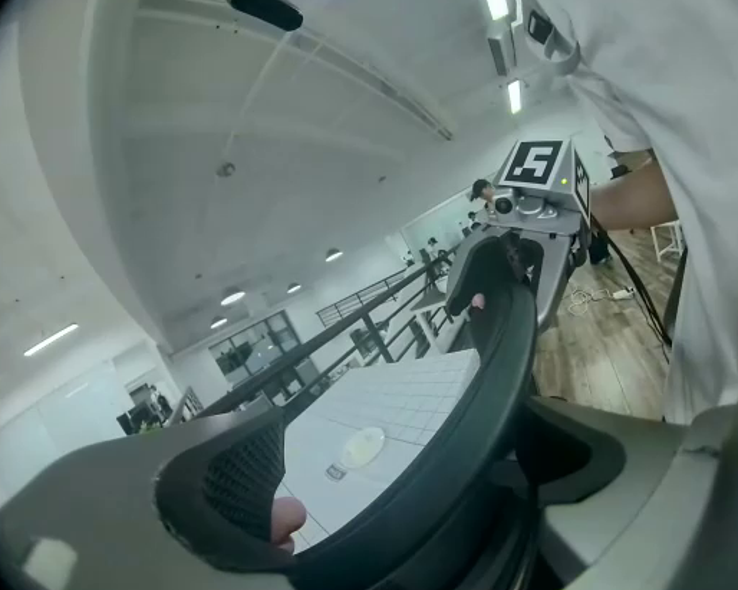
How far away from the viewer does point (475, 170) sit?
about 434 cm
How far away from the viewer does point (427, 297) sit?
about 218 cm
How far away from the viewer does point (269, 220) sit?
about 415 cm
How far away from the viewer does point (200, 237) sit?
about 331 cm
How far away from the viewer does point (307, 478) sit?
about 57 cm
